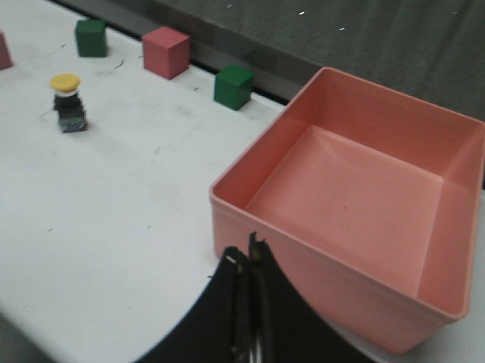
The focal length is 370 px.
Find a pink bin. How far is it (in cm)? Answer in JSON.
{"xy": [359, 184], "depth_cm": 52.7}
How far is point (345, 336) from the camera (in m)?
0.373
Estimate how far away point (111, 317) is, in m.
0.361
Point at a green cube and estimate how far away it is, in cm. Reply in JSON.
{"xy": [233, 87], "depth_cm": 60.2}
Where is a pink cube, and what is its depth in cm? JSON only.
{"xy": [165, 45], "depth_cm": 63.6}
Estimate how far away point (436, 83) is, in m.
0.575
